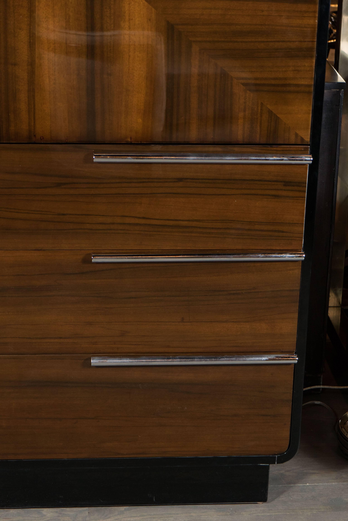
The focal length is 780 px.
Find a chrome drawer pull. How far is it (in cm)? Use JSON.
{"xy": [202, 158], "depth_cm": 144.2}
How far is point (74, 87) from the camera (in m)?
1.418
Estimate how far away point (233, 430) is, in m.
1.595
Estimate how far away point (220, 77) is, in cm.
141.7
